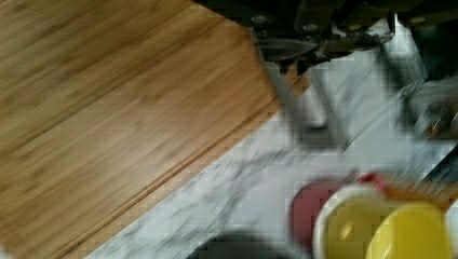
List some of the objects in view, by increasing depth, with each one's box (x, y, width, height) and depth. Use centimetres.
1. yellow bowl: [324, 197, 78, 62], 33.9 cm
2. yellow bowl: [365, 202, 88, 57], 35.5 cm
3. wooden cutting board: [0, 0, 279, 259], 38.1 cm
4. yellow bowl: [312, 185, 71, 74], 38.7 cm

